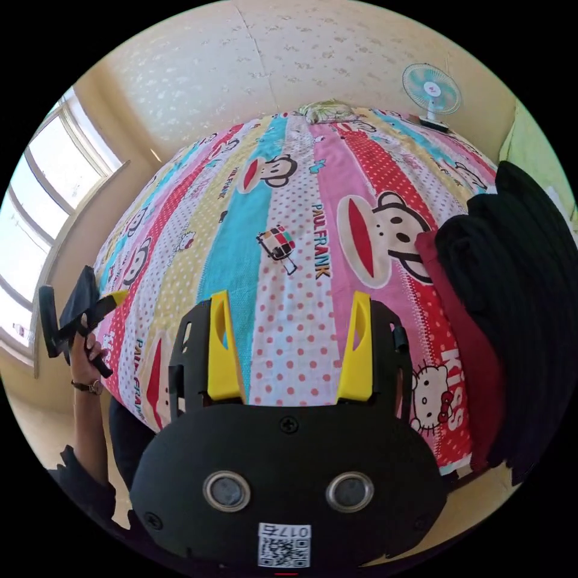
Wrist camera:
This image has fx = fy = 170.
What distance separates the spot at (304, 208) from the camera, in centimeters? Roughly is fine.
27
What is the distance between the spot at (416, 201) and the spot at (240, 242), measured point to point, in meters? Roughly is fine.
0.32
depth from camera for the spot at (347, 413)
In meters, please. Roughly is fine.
0.05
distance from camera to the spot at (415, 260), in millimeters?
187
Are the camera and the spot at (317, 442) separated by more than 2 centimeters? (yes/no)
yes
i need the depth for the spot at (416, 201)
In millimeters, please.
224
